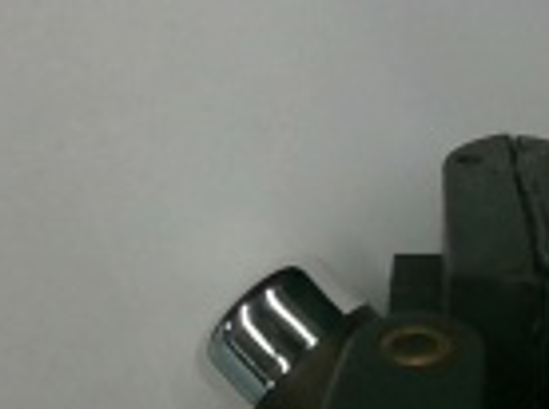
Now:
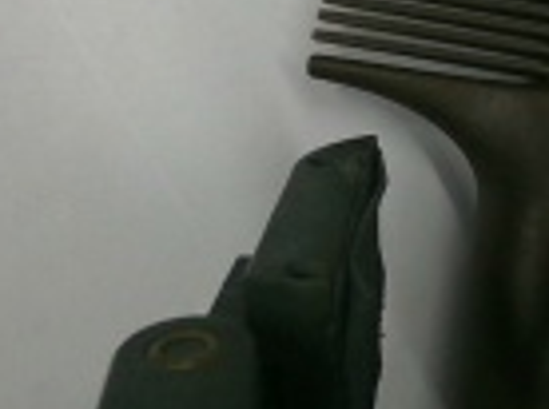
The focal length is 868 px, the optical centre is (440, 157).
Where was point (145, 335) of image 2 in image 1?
on the gripper
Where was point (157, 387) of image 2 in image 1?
on the gripper
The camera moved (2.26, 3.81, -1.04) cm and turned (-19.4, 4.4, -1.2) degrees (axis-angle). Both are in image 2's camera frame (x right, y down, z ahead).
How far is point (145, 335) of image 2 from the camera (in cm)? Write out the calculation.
In image 1: it moves with the camera, so can't triangulate
Depth by eye ≈ 7.0 cm
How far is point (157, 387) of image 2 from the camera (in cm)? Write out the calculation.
In image 1: it moves with the camera, so can't triangulate
Depth by eye ≈ 6.4 cm
